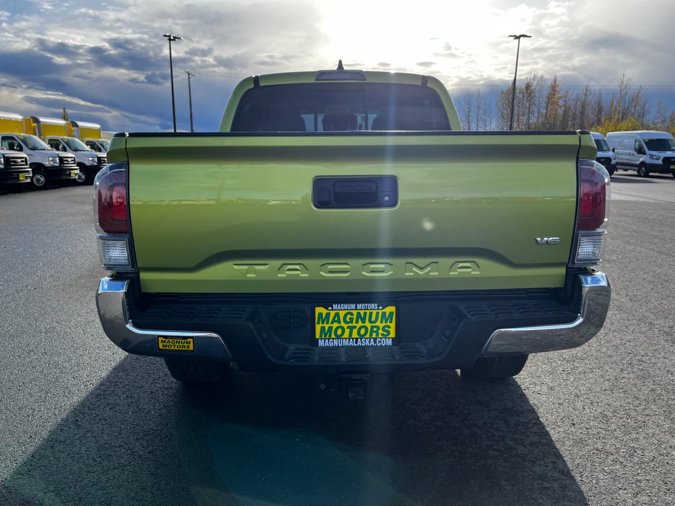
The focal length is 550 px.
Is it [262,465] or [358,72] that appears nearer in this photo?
[262,465]

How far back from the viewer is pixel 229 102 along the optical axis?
438 centimetres

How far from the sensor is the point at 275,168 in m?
2.45

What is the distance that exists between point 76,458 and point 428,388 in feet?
6.81

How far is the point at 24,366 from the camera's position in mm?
3904

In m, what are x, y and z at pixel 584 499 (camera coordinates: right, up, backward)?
(1.07, -1.07, -2.37)

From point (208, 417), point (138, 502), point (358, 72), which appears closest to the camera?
point (138, 502)

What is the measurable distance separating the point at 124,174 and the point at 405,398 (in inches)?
81.9

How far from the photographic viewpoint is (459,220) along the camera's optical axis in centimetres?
249

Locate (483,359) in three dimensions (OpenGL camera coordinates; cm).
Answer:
(92, -67, -347)

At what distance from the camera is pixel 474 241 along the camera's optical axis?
252 centimetres

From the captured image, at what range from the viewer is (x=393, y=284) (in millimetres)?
2566

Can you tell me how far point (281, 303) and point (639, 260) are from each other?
6737mm

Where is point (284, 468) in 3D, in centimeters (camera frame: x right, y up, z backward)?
(-25, -103, -261)

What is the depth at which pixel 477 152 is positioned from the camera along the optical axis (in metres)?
2.49

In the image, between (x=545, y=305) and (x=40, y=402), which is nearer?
(x=545, y=305)

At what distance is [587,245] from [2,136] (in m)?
23.6

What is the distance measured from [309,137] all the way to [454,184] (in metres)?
0.69

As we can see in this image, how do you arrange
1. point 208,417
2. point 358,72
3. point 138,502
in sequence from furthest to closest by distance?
point 358,72 > point 208,417 > point 138,502

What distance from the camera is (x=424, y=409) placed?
3.24 meters

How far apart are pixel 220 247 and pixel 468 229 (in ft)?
3.73

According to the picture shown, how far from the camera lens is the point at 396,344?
2592 millimetres

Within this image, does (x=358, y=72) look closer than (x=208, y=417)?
No
